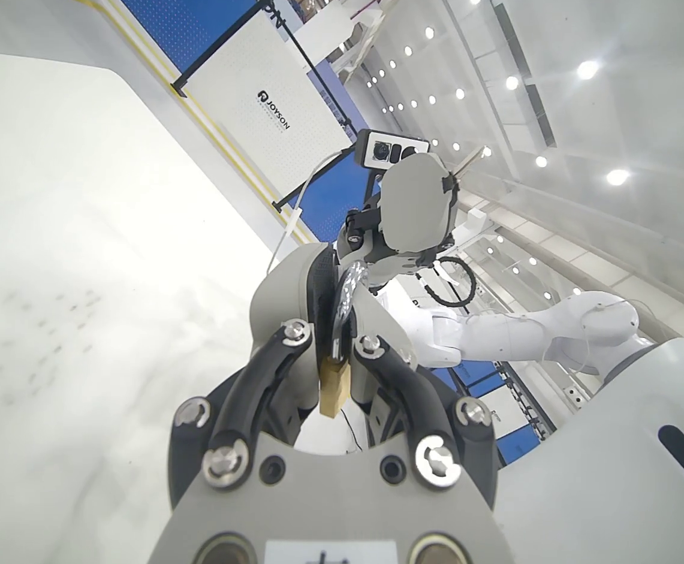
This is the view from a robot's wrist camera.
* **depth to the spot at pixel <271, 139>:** 276.2 cm
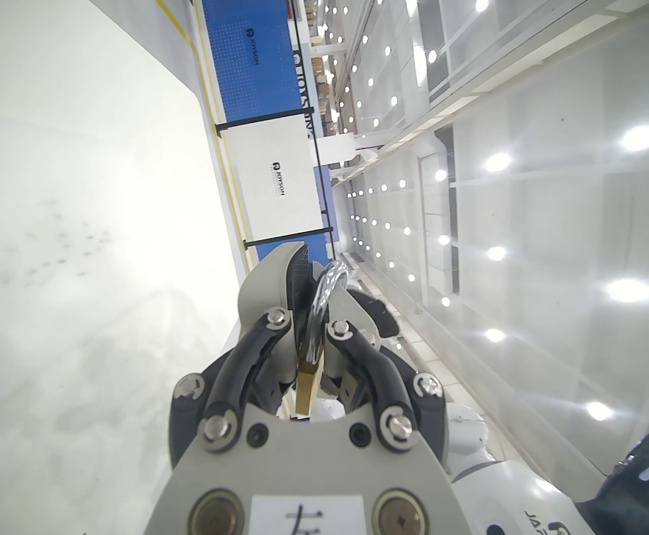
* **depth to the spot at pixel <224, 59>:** 249.9 cm
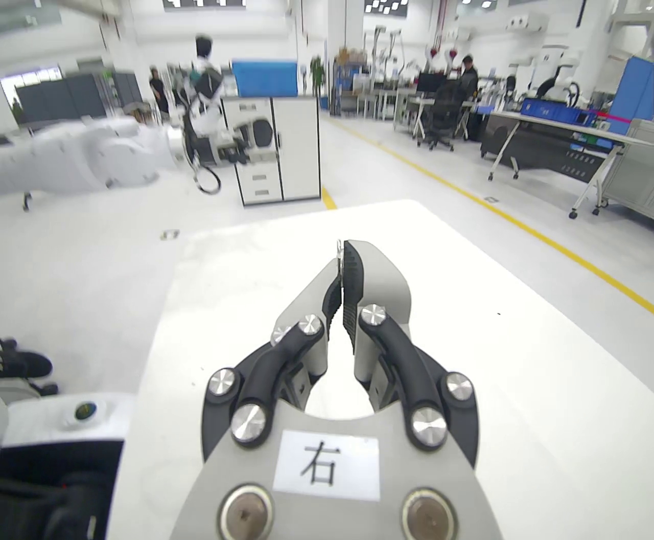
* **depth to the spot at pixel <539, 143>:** 249.3 cm
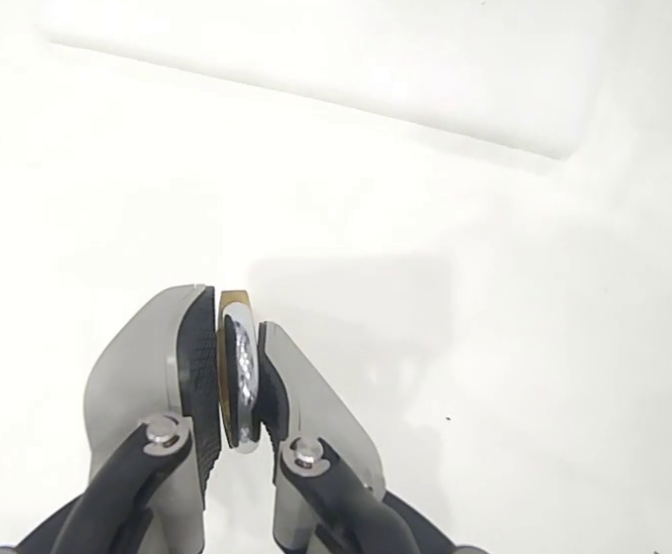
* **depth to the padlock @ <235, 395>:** 9.8 cm
